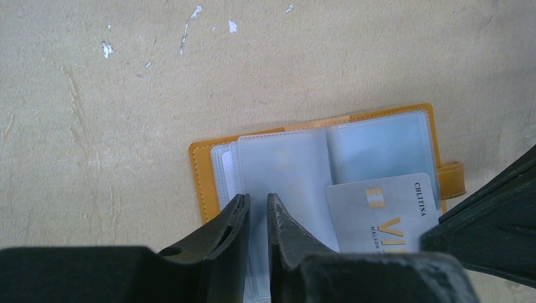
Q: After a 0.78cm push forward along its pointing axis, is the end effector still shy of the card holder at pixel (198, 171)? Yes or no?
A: yes
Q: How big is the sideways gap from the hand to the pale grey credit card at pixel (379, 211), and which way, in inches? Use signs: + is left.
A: -2.5
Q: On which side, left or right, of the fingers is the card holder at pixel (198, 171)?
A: left
